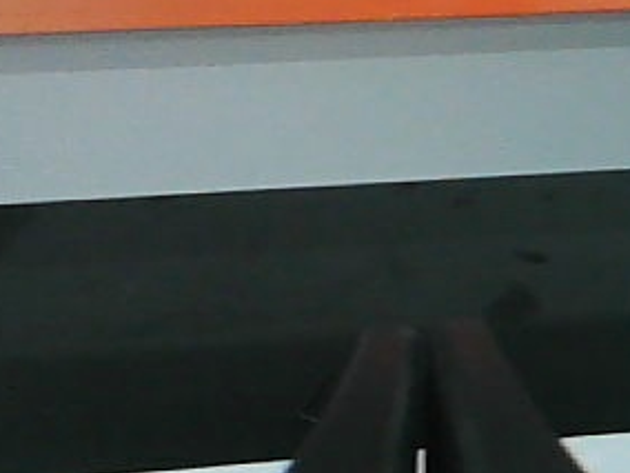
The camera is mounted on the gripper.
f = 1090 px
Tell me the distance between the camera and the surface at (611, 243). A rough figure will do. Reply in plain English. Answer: The depth of the surface at (611, 243) is 16 inches.
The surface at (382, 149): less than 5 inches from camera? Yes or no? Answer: No.
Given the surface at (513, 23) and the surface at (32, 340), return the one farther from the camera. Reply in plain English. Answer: Comparing how far the surface at (513, 23) and the surface at (32, 340) are from the camera, the farther is the surface at (32, 340).
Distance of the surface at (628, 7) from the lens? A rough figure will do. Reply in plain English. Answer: The depth of the surface at (628, 7) is 8 inches.
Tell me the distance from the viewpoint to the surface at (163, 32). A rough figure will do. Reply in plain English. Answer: The surface at (163, 32) has a depth from the camera of 9 inches.
